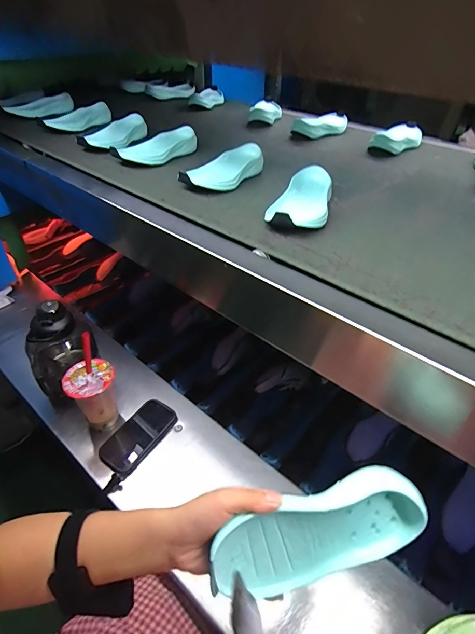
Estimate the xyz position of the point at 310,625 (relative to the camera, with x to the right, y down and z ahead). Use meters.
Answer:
(0.110, 0.463, 0.534)

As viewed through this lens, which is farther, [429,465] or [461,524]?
[429,465]

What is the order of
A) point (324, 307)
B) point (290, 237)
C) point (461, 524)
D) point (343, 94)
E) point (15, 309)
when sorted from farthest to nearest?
point (343, 94) → point (15, 309) → point (461, 524) → point (290, 237) → point (324, 307)

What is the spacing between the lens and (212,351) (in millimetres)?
931

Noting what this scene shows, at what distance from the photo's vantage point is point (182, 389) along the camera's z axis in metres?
0.877

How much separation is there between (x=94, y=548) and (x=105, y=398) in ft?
1.348

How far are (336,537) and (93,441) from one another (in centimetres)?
55.0

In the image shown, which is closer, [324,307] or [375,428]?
[324,307]

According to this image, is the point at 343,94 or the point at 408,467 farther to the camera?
the point at 343,94

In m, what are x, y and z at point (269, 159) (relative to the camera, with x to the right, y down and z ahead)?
(0.069, -0.337, 0.762)

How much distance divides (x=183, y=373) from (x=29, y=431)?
78.8 cm

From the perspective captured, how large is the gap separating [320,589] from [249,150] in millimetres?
759

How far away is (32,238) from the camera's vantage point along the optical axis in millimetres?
1409

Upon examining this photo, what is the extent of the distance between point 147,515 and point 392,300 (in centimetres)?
34.0

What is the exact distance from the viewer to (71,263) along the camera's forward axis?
1314 mm

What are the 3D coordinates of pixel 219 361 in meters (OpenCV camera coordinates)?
(-0.047, 0.114, 0.902)

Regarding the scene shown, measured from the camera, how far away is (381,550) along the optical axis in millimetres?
330

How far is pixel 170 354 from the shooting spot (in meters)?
0.947

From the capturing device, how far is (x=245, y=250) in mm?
481

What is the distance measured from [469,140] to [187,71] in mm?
1019

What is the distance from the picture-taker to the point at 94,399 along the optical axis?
0.707 m

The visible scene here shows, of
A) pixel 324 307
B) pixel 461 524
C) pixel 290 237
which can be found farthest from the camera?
pixel 461 524

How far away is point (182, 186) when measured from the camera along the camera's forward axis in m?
0.634
